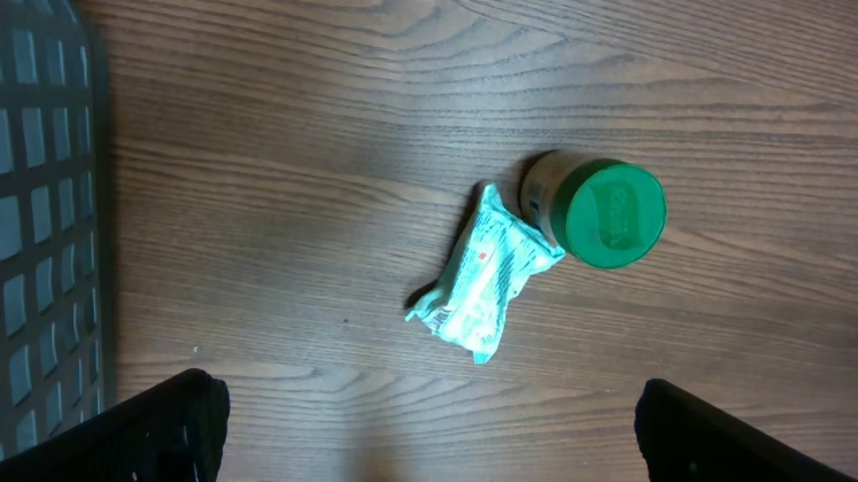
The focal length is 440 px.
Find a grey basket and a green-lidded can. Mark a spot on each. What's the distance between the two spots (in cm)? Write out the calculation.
Grey basket: pixel (58, 388), depth ≈ 23.4 cm
Green-lidded can: pixel (594, 202), depth ≈ 25.4 cm
Gap in the image plane ≈ 31.5 cm
Depth gap = 25.4 − 23.4 = 2.0 cm
Distance = √(gap in the image plane² + depth gap²) = √(31.5² + 2.0²) = 31.6 cm
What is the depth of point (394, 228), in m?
0.330
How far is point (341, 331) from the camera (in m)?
0.350
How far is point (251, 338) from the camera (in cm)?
34.2
